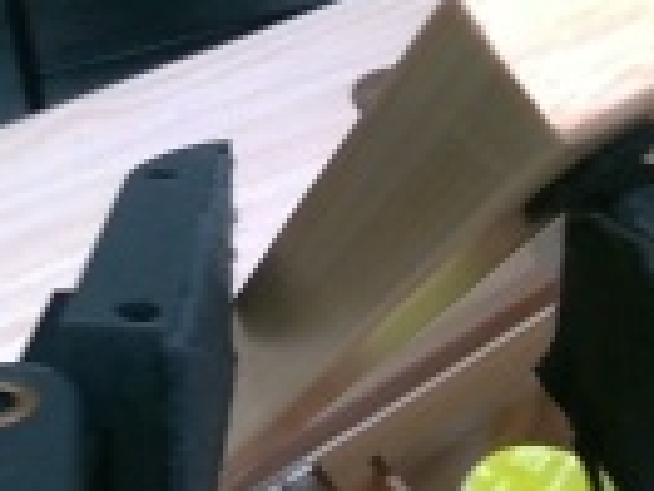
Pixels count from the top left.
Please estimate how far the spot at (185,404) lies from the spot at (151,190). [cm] The spot at (151,190) lies at a distance from the spot at (185,404) of about 2.5 cm.
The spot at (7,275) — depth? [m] The camera is separated from the spot at (7,275) by 0.426 m.
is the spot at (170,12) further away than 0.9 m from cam yes
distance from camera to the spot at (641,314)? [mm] The spot at (641,314) sits 83 mm from the camera.
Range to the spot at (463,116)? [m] The camera is separated from the spot at (463,116) by 0.075 m.
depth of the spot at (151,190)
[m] In this image, the depth of the spot at (151,190) is roughly 0.094 m.
